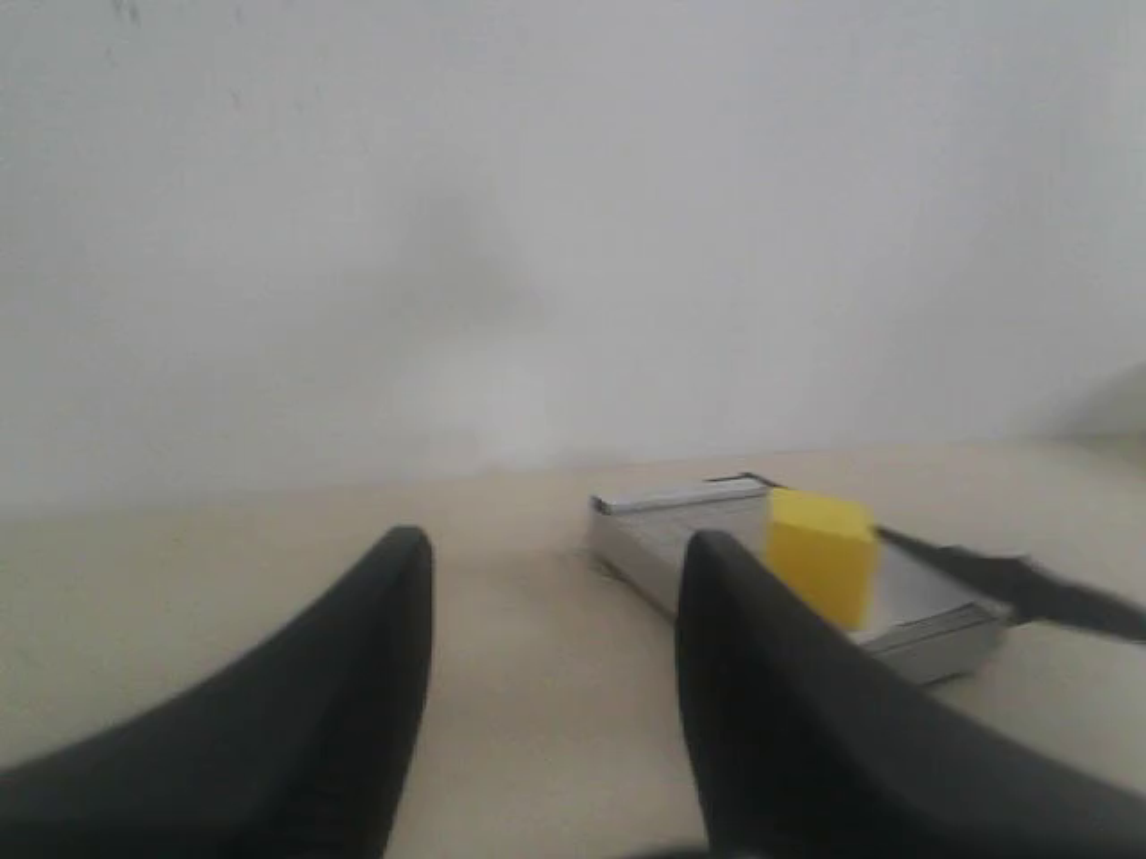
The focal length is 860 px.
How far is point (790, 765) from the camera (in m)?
0.073
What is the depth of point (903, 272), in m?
0.949
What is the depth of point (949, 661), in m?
0.551
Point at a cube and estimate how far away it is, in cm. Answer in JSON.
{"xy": [821, 546], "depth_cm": 52.5}
